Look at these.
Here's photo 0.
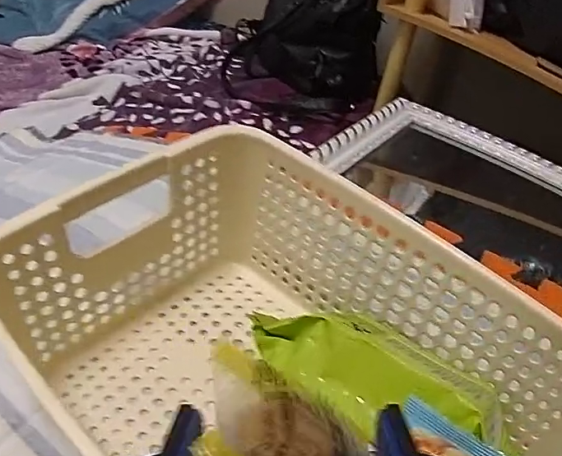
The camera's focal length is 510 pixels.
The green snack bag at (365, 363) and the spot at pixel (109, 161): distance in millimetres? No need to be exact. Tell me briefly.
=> About 371mm, straight-line.
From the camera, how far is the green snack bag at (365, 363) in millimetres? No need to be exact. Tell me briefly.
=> 223mm, roughly.
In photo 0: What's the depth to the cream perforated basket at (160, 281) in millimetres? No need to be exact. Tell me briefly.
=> It's 321mm away.
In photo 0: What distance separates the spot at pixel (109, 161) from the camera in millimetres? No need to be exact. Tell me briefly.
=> It's roughly 495mm from the lens.
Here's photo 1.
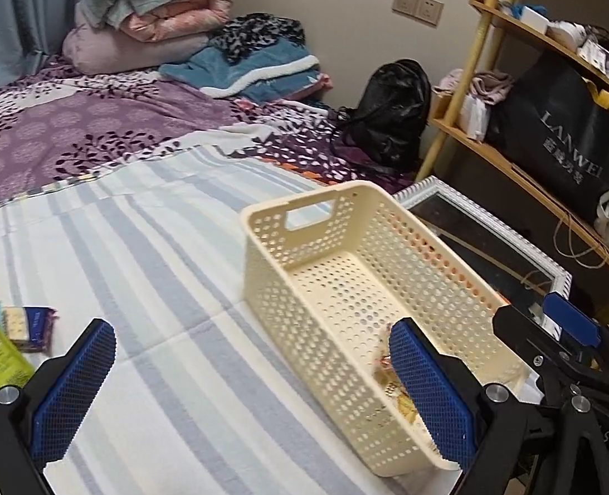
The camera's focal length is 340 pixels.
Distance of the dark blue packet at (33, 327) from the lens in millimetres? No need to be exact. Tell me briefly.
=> The dark blue packet at (33, 327) sits about 253mm away.
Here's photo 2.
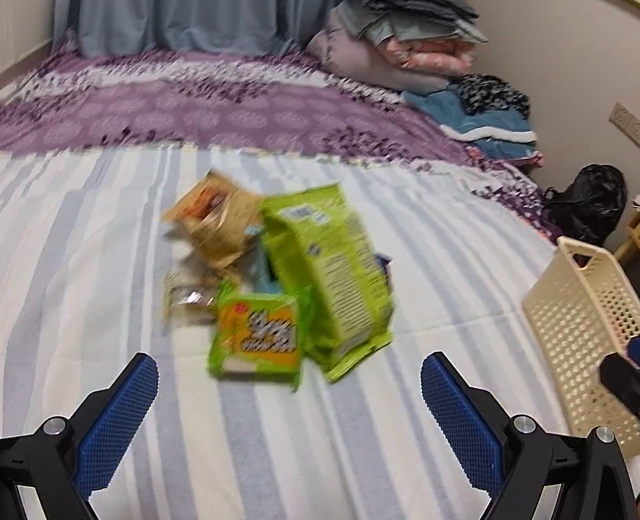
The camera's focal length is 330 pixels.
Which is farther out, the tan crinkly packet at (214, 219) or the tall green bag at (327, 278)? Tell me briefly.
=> The tan crinkly packet is farther.
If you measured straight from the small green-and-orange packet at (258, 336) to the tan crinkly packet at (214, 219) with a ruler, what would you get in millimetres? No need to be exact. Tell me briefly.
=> ~115mm
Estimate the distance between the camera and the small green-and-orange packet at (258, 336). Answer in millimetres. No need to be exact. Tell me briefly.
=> About 231mm.
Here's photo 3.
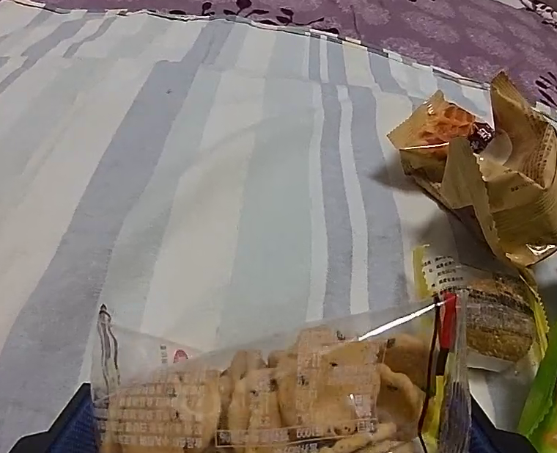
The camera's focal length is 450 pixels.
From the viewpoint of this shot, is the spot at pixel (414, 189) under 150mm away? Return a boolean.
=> false
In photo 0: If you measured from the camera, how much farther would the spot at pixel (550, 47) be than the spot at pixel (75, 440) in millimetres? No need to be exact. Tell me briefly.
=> Around 454mm deeper.
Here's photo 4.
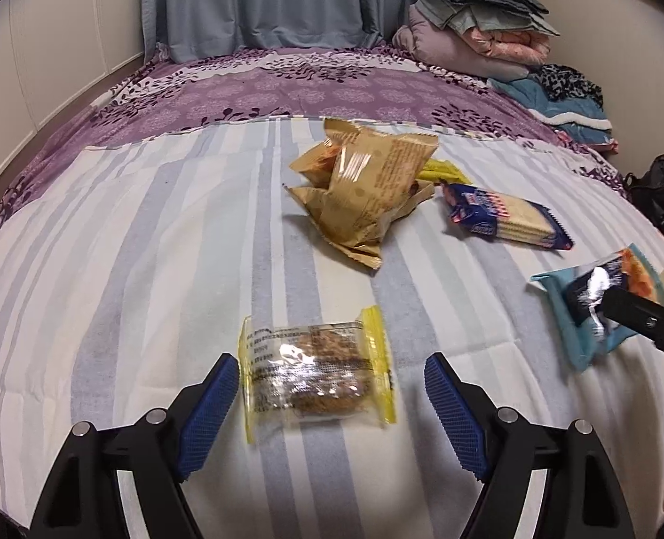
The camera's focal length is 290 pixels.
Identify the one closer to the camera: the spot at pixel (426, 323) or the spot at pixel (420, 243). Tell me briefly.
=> The nearer one is the spot at pixel (426, 323).
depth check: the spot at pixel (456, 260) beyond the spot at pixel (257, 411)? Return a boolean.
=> true
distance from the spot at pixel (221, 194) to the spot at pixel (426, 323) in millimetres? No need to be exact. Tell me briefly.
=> It comes to 192mm.
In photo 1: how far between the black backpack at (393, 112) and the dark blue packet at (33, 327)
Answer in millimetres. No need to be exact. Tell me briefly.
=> That's roughly 917mm.
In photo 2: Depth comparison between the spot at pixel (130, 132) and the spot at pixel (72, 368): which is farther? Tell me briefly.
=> The spot at pixel (130, 132), it's more distant.
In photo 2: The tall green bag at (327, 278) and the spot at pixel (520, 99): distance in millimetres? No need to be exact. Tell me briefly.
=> It comes to 1436mm.
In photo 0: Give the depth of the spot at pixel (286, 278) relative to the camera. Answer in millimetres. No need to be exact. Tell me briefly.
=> The depth is 346mm.
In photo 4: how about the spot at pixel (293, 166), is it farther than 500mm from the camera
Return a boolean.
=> false
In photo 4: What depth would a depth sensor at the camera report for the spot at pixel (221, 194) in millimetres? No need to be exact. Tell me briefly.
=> About 231mm from the camera.
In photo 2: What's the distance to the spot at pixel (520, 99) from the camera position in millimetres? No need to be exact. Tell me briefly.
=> 1118mm.
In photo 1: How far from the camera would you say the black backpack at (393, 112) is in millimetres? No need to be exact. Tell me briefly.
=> Close to 869mm.
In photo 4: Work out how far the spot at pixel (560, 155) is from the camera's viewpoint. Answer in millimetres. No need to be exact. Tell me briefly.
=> The depth is 571mm.
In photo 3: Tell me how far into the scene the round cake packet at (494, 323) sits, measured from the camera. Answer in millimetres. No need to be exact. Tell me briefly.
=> It's roughly 156mm from the lens.
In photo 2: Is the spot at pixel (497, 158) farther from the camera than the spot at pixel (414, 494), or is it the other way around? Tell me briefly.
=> The spot at pixel (497, 158) is further away.
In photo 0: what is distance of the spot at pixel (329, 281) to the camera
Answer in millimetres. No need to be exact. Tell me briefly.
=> 312mm from the camera.
